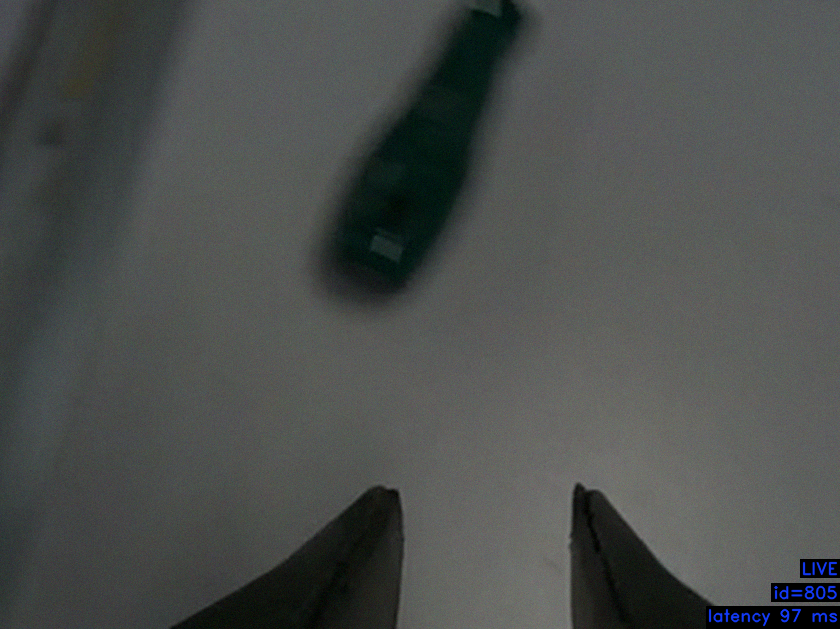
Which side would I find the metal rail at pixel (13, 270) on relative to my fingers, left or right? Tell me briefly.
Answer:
I'm going with left.
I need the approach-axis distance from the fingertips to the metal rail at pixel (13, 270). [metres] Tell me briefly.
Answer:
Still 0.103 metres.
